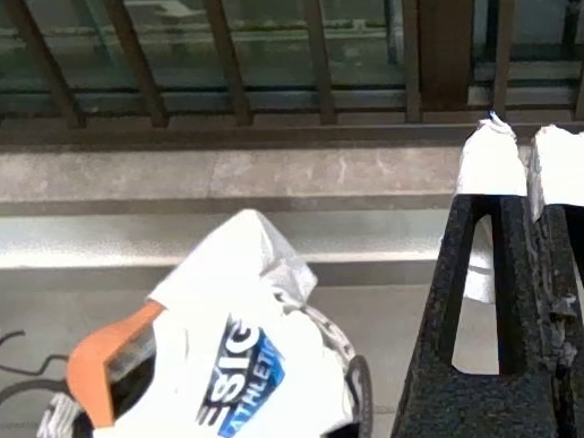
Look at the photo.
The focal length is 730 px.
Is the camera more than 100 cm away from the white T-shirt seen at (x=222, y=413)? Return a boolean. False
i need the depth for the spot at (x=533, y=75)
Measure in cm. No need to be exact. Leave out the unit. 103
I'm checking: the spot at (x=15, y=69) further than 200 cm from the camera? Return a boolean. False
Please tell me the depth of the spot at (x=20, y=420) as seen from the camera. Measure in cm. No need to be exact. Leave out the unit. 129
Give the depth of the spot at (x=371, y=165) relative to the camera. Measure in cm. No need to be exact. Leave out the unit. 112
